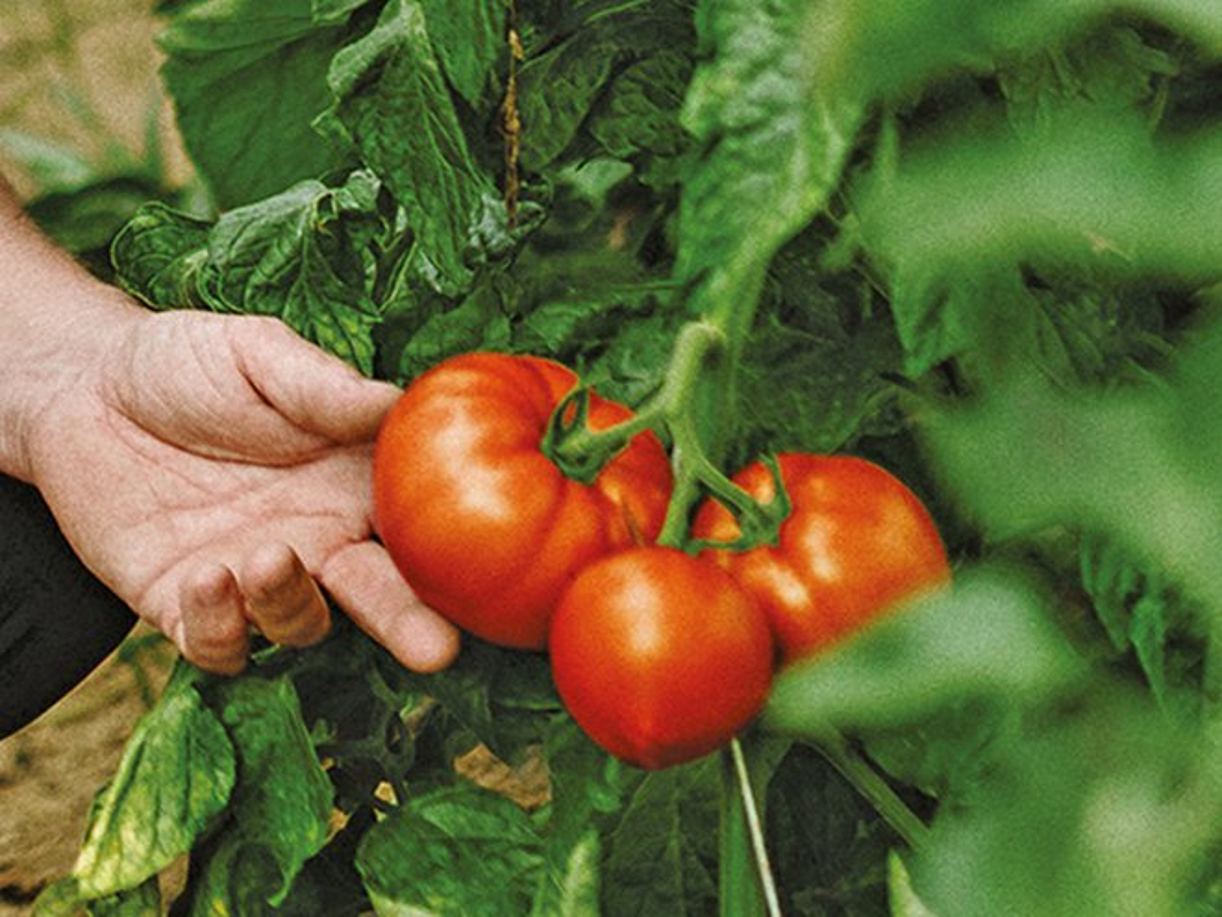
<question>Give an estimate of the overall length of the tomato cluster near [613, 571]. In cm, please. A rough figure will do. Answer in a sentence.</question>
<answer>The real-world length of the tomato cluster near [613, 571] comes to approximately 17 centimeters.</answer>
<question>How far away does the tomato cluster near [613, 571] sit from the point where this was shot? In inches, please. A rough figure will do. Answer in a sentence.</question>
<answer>The tomato cluster near [613, 571] sits 29 inches from the camera.</answer>
